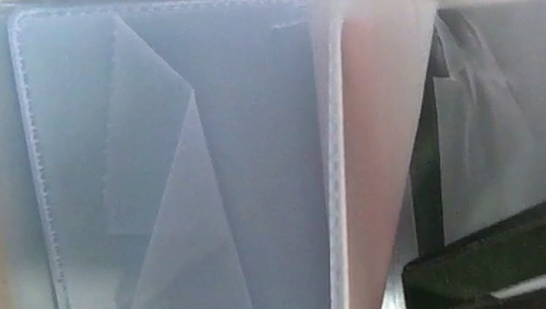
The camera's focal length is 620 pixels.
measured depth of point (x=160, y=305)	109 millimeters
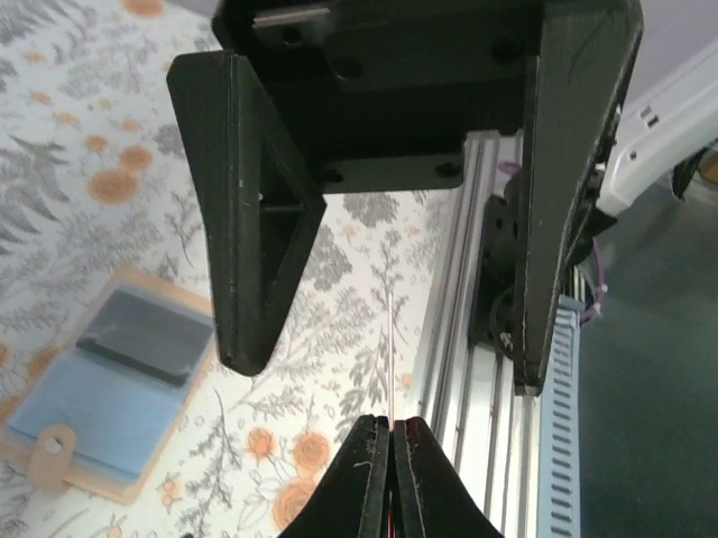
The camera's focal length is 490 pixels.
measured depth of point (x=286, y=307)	141 millimeters
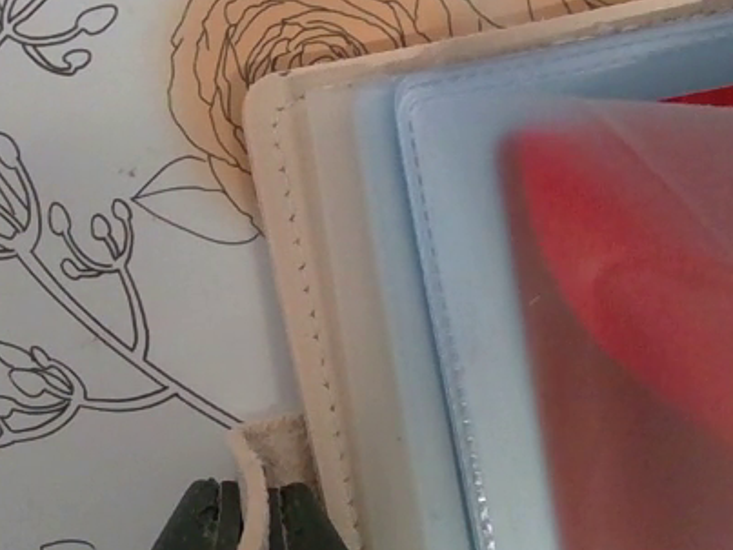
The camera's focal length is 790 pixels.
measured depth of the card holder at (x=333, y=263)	97 millimeters
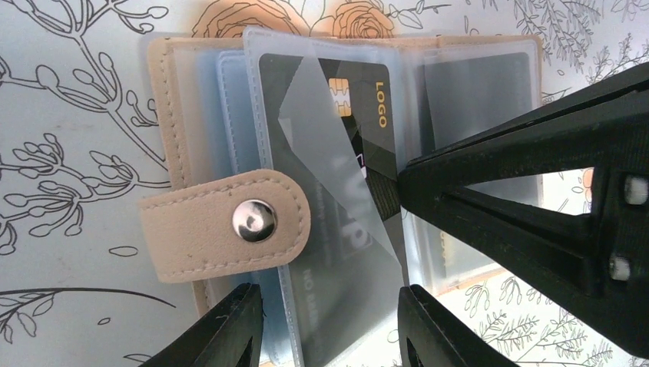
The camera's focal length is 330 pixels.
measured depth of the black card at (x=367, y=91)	107 millimeters
